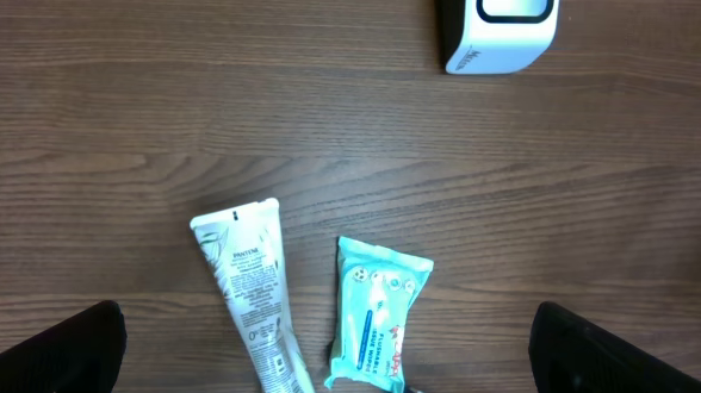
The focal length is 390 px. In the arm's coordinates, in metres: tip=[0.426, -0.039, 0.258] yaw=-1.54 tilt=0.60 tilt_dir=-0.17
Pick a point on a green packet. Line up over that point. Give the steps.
Green packet: at (384, 274)
Going straight down, the gripper lands at: (280, 262)
Error right in the image ≈ 0.093 m
Error up in the image ≈ -0.011 m
Image right, in the arm's axes = (cos(yaw), sin(yaw)) = (cos(-1.54), sin(-1.54)) = (0.031, -1.000)
Image up, in the arm's axes = (-sin(yaw), cos(yaw)) = (1.000, 0.031)
Move = error right · image right + error up · image up = 0.093 · (0.031, -1.000) + (-0.011) · (1.000, 0.031) = (-0.008, -0.093) m
New position = tip + move = (0.426, -0.039) + (-0.008, -0.093) = (0.418, -0.132) m
Length of the move = √((-0.008)² + (-0.093)²) = 0.093 m
Lined up before the move (within 0.02 m)? 0.093 ≥ 0.02, so no
